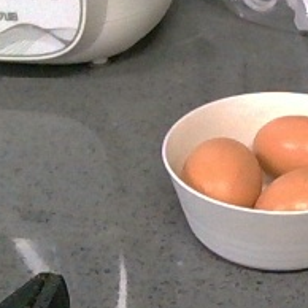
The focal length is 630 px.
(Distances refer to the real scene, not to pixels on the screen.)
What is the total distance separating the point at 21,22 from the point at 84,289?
24.8 cm

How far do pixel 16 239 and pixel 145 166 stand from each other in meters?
0.091

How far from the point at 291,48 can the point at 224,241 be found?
29.3 centimetres

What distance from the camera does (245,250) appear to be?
0.295m

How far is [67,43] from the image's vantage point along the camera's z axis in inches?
19.23

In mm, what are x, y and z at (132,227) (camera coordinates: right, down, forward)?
(-10, 40, 346)

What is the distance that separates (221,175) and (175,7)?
375 mm

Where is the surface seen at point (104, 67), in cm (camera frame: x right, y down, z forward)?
(-3.9, -7.1, 53.0)

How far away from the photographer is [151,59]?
0.539 meters

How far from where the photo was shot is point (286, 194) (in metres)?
0.287

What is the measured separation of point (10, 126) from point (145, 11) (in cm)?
14.9

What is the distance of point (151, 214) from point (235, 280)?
0.070 metres

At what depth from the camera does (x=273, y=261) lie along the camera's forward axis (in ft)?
0.967

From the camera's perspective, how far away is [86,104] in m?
0.476

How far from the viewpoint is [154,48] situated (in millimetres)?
559

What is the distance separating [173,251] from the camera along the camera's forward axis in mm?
326

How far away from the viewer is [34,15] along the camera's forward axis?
1.579 feet

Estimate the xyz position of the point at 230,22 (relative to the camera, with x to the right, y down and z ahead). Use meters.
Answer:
(0.074, -0.126, 0.602)
